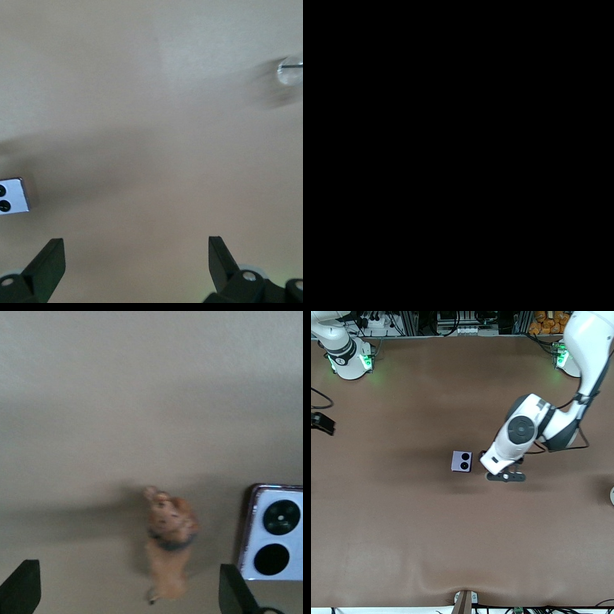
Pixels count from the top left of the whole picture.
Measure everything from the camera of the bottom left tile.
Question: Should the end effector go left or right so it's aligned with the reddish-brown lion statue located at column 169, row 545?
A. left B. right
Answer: B

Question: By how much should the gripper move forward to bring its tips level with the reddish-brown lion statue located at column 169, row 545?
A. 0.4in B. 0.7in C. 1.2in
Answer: C

